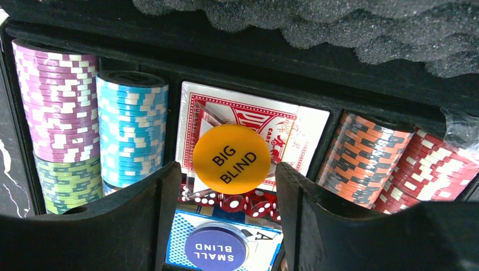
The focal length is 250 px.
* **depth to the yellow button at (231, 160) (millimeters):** 152
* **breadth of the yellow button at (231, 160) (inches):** 2
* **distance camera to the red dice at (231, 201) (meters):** 0.18
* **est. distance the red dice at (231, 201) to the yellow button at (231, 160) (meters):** 0.04
